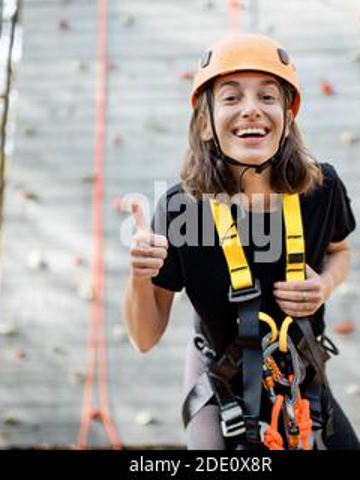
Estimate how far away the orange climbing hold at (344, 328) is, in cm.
366.8
